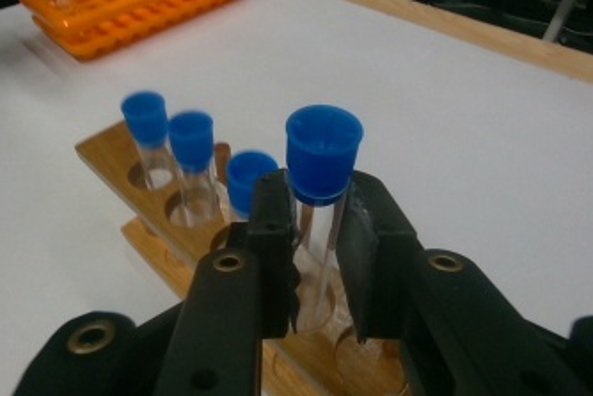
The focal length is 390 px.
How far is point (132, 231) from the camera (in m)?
0.243
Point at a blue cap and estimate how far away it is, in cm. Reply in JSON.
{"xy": [325, 130], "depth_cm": 7.4}
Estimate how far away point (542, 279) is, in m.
0.225
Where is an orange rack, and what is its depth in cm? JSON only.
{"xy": [128, 2], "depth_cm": 40.3}
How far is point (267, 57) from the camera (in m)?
0.404
